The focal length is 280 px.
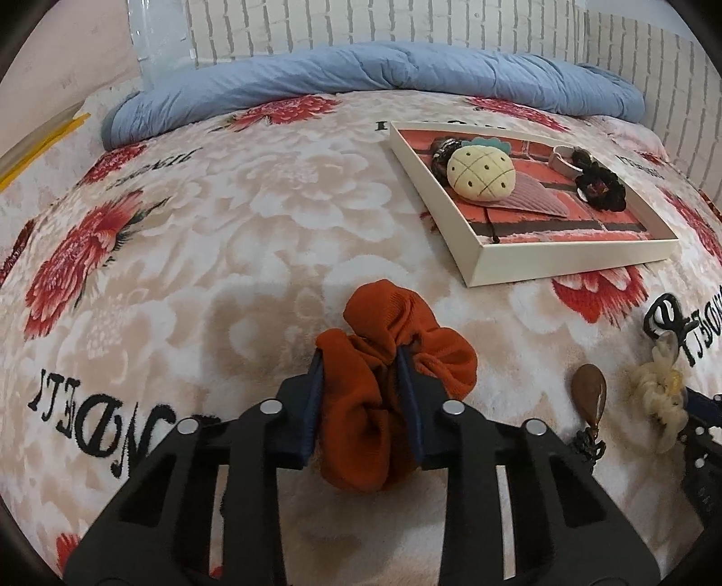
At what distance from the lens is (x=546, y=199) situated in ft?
0.673

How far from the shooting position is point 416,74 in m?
0.566

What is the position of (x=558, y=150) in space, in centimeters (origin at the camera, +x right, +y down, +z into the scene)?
(28.1, -19.5, 28.8)

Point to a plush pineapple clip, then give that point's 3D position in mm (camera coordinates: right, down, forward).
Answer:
(480, 173), at (95, -90, 194)

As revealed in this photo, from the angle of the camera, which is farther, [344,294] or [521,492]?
[344,294]

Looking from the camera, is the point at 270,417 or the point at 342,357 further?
the point at 342,357

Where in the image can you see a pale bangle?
[562, 160]

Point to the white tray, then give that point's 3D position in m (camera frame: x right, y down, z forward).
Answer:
(563, 264), at (0.140, -0.016, 0.155)

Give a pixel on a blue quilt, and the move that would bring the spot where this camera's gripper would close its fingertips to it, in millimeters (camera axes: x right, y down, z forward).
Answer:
(384, 72), offset (61, -593, 438)

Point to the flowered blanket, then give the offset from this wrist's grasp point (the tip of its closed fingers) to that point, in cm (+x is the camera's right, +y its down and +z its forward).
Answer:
[225, 225], offset (-11.6, -8.8, 8.5)

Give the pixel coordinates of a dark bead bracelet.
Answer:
(440, 150)

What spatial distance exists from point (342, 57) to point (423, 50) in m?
0.241

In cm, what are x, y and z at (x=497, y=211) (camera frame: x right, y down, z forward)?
(11.7, -6.6, 21.5)

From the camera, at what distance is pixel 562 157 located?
0.297m

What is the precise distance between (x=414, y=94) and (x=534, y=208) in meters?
0.533

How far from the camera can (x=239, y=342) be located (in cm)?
14.3

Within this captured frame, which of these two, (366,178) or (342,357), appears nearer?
(342,357)

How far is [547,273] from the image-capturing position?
16.1 centimetres

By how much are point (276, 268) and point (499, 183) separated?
0.179 metres

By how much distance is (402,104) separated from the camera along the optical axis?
1.575ft

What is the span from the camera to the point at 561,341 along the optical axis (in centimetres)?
13.6

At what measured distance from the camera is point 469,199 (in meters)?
0.219

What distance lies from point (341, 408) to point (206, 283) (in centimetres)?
13.7
